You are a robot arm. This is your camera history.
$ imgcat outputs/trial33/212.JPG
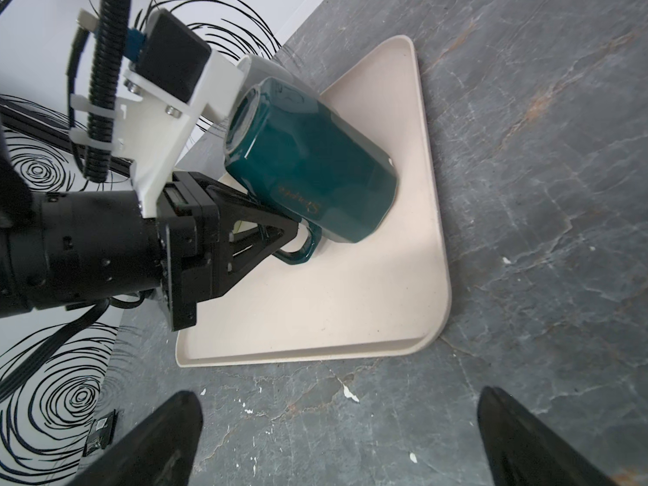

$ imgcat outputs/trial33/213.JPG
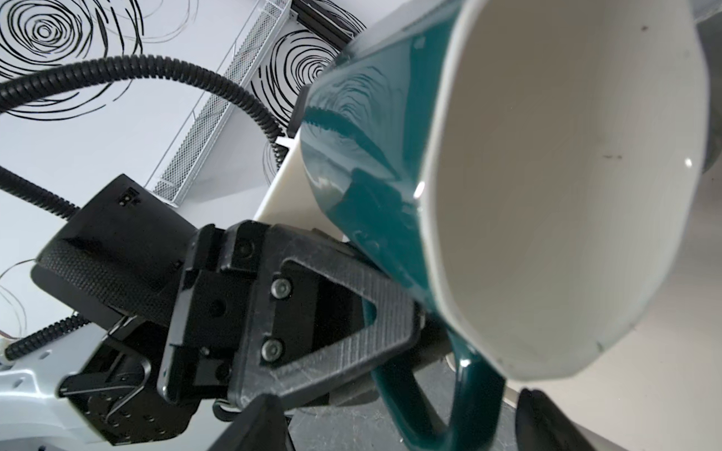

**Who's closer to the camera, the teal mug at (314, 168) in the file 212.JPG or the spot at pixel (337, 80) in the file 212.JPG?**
The teal mug at (314, 168) in the file 212.JPG

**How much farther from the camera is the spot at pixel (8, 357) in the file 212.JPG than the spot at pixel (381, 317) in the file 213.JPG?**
50.6 cm

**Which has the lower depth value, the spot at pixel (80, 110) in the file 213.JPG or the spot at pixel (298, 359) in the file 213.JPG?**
The spot at pixel (298, 359) in the file 213.JPG

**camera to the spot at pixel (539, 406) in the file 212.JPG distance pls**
13.2 cm

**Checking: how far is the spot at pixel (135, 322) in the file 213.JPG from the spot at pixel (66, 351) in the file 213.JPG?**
9.4 cm

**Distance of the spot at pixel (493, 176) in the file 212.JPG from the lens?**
17.8 cm

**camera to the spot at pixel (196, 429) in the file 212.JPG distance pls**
9.5 cm

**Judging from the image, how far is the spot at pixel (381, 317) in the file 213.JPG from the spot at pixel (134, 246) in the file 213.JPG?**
15.1 cm

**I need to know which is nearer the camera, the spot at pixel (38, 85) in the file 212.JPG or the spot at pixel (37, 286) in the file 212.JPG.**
The spot at pixel (37, 286) in the file 212.JPG

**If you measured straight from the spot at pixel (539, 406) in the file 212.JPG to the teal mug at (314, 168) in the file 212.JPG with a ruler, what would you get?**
16.7 cm

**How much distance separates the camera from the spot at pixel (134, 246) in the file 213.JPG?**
20.7 cm

